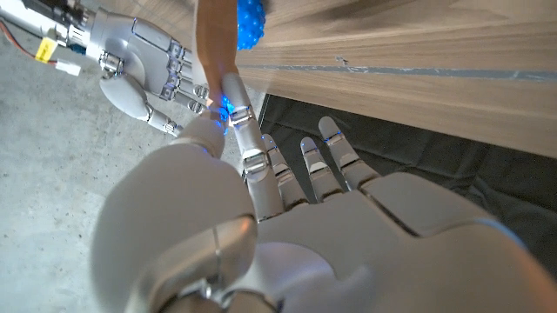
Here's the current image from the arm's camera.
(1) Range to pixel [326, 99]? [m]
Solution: Close to 0.545 m.
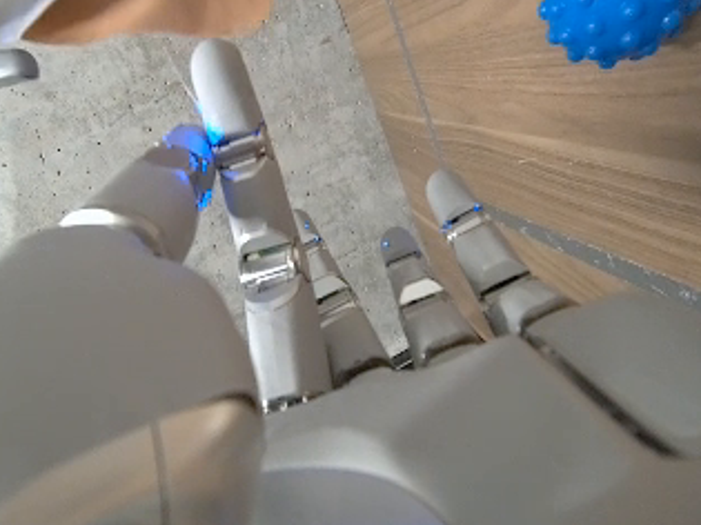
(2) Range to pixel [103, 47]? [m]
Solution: Close to 0.685 m.
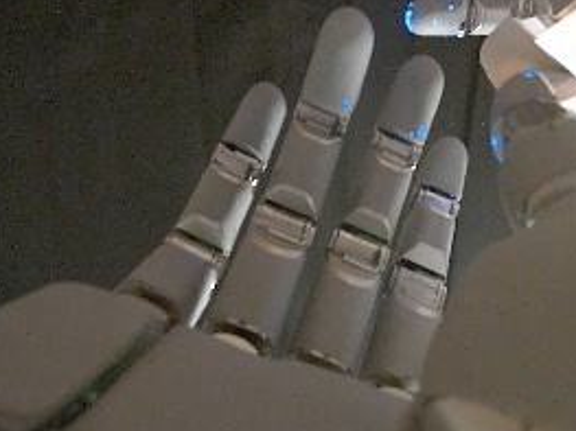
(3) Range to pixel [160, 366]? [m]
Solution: Close to 0.070 m.
